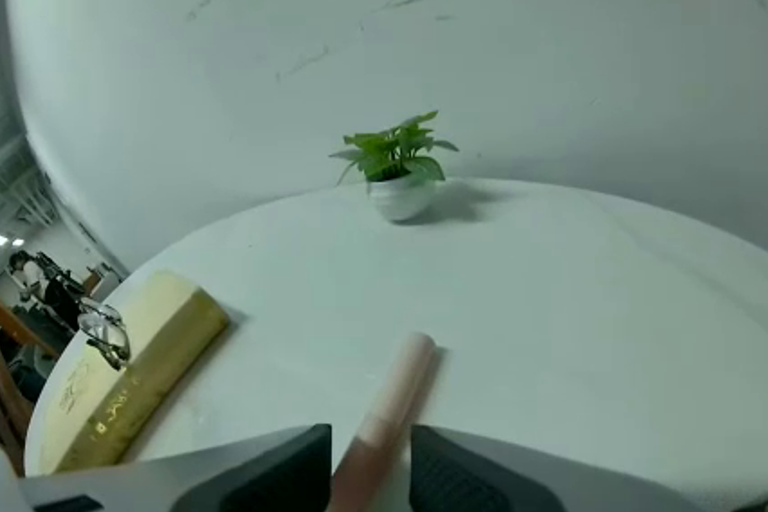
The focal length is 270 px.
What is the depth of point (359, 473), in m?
0.108
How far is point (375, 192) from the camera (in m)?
0.220
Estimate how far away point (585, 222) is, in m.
0.161
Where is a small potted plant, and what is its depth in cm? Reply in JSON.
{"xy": [402, 177], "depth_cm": 20.1}
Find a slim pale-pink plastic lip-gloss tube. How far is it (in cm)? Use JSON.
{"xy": [410, 363], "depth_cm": 13.5}
